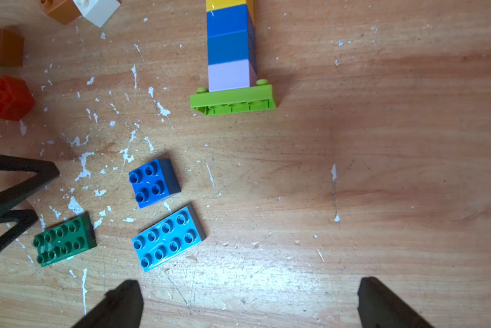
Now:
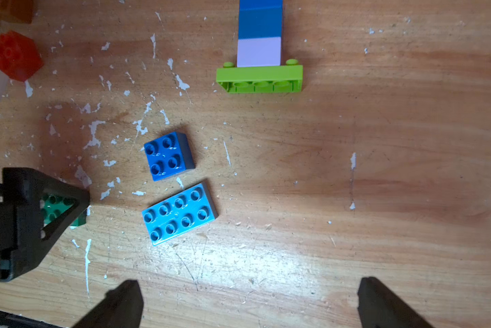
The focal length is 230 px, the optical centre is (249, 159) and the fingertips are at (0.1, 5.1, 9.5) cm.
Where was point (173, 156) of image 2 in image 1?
[156, 182]
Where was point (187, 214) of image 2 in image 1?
[174, 238]
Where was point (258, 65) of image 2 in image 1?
[229, 88]
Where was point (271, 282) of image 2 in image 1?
[262, 301]
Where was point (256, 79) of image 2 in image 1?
[229, 102]
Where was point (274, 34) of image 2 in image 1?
[242, 57]
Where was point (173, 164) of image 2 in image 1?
[156, 191]
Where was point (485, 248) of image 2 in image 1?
[476, 253]
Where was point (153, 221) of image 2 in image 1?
[142, 248]
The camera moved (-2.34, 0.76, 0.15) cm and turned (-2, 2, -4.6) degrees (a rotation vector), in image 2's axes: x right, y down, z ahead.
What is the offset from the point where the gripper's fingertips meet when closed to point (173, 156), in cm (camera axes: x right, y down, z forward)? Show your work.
Same point in image 1: (156, 182)
Lens distortion: small
Without the rotation = (156, 182) rotated by (2, -2, 4.6) degrees = (146, 166)
Shift in x = 146 - 173 = -27 px
Pixels from centre = 146 - 249 = -103 px
Depth = (focal length * move right - pixels from centre * move ahead) / shift = (230 * (-2.34) - (-103) * 0.15) / (-27) = (-538.2 - (-15.45)) / (-27) = -522.75 / (-27) = 19.4 cm
Right of the camera = (x - centre x) * depth / focal length = (173 - 249) * 19.4 / 230 = -6.4 cm
Down from the camera = (y - centre y) * depth / focal length = (156 - 159) * 19.4 / 230 = -0.3 cm
Offset = (right, down, depth) - fingertips = (-6.4, -0.3, 19.4) - (0.1, 5.1, 9.5) = (-6.5, -5.4, 9.9) cm
Would closing now pinch that exact spot? no
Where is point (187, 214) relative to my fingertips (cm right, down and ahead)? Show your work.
Same point in image 1: (174, 238)
Lens distortion: small
Without the rotation = (174, 238) rotated by (2, -2, 4.6) degrees = (160, 223)
Shift in x = 160 - 187 = -27 px
Pixels from centre = 160 - 249 = -89 px
Depth = (focal length * move right - pixels from centre * move ahead) / shift = (230 * (-2.34) - (-89) * 0.15) / (-27) = (-538.2 - (-13.35)) / (-27) = -524.85 / (-27) = 19.4 cm
Right of the camera ≈ -5.2 cm
Down from the camera ≈ 4.3 cm
Offset = (right, down, depth) - fingertips = (-5.2, 4.3, 19.4) - (0.1, 5.1, 9.5) = (-5.3, -0.8, 9.9) cm
Would closing now pinch that exact spot? no
